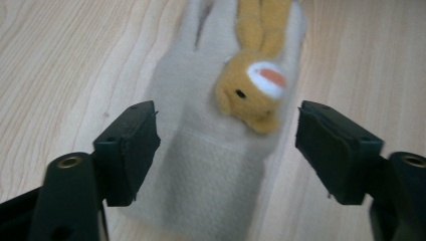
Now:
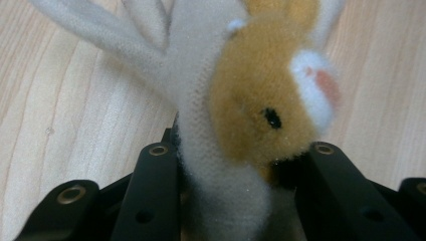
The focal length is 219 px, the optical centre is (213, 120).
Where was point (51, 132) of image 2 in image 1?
[107, 115]
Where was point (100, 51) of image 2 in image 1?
[145, 61]
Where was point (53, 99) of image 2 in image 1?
[109, 93]
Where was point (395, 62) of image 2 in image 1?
[355, 73]
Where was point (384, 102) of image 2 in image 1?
[350, 100]
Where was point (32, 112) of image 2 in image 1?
[94, 102]
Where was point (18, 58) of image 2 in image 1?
[87, 65]
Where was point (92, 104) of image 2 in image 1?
[138, 97]
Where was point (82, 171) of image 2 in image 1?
hidden
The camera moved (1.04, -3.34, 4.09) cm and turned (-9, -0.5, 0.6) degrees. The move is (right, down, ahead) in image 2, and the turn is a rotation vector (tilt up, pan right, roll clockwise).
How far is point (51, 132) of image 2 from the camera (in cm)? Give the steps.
Same point in image 1: (107, 115)
Lens distortion: small
With the camera's turn undone = (107, 115) rotated by (9, 0.5, -0.6) degrees = (107, 81)
Parallax in x = 107 - 51 = 56 px
Pixels from centre = 107 - 213 = -106 px
Depth = (focal length * move right - pixels from centre * move ahead) / parallax = (219 * 1.04 - (-106) * 4.09) / 56 = (227.76 - (-433.54)) / 56 = 661.3 / 56 = 11.8 cm
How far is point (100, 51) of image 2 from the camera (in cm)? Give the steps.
Same point in image 1: (145, 61)
Lens distortion: small
With the camera's turn undone = (145, 61) rotated by (9, 0.5, -0.6) degrees = (142, 23)
Parallax in x = 142 - 100 = 42 px
Pixels from centre = 142 - 213 = -71 px
Depth = (focal length * move right - pixels from centre * move ahead) / parallax = (219 * 1.04 - (-71) * 4.09) / 42 = (227.76 - (-290.39)) / 42 = 518.15 / 42 = 12.3 cm
